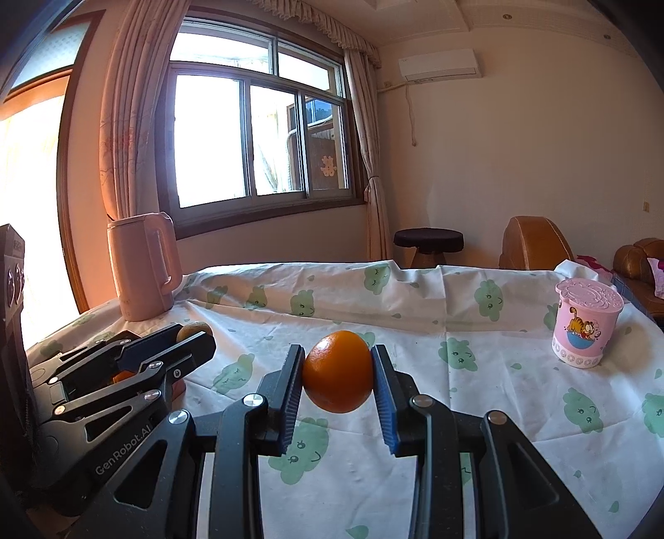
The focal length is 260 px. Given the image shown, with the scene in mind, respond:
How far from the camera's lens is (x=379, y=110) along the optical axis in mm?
2190

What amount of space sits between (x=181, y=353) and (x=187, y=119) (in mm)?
1533

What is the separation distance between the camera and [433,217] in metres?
2.290

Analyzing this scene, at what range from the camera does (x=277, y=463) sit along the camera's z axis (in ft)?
0.520

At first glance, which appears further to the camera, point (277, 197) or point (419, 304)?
point (277, 197)

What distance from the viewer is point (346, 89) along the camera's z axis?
1.915m

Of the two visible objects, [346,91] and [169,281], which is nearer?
[169,281]

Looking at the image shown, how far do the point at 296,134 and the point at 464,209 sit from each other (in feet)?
5.284

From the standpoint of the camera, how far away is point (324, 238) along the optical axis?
1.975 meters

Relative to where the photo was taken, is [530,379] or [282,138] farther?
[282,138]

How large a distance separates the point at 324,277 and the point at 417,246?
5.544ft

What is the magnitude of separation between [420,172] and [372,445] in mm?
2513

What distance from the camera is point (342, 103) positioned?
194.8 centimetres

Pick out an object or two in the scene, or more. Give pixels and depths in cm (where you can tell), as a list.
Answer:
- orange (337, 371): 10.1 cm
- table (465, 477)
- pink cartoon cup (585, 328)
- curtained window (257, 133)
- dark stool (428, 243): 187.8 cm

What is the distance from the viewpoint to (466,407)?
18.8 centimetres

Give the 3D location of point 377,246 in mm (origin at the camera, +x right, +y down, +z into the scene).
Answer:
(399, -374, 2363)

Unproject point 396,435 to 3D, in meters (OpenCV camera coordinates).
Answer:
(0.019, 0.046, 0.067)

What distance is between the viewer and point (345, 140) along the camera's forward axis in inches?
81.67
